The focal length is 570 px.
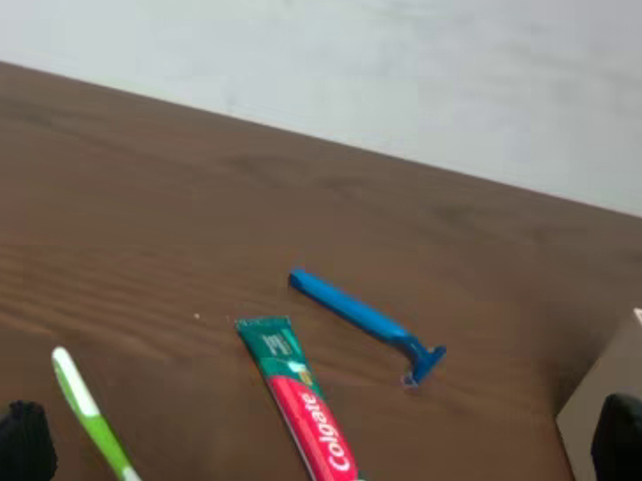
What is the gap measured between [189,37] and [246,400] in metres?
0.392

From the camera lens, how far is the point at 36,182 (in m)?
0.420

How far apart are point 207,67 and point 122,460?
0.424 metres

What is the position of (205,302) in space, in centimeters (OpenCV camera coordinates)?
(-7.3, 3.9, 36.2)

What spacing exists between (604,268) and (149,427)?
43.8 cm

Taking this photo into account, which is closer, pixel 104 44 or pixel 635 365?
pixel 635 365

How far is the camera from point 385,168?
1.952 ft

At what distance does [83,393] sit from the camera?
0.273 m

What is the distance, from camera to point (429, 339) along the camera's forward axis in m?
0.389

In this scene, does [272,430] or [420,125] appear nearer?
[272,430]

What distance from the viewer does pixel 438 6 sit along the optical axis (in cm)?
53.7

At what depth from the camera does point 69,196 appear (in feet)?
1.367

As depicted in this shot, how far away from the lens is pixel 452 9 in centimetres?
53.9

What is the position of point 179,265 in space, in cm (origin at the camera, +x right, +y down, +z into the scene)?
(-9.6, 1.6, 38.4)

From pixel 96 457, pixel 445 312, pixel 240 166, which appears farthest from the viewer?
pixel 240 166

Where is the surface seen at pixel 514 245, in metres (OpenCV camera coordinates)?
(0.178, 0.005, 0.532)

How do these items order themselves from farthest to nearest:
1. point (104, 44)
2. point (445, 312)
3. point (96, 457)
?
point (104, 44) > point (445, 312) > point (96, 457)

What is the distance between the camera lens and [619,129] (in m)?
0.601

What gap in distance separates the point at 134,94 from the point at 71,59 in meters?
0.071

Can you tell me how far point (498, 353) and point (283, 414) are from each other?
16.9cm

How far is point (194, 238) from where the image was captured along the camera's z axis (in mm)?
413

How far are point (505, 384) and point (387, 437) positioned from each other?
103 millimetres

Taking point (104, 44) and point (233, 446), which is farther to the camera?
point (104, 44)
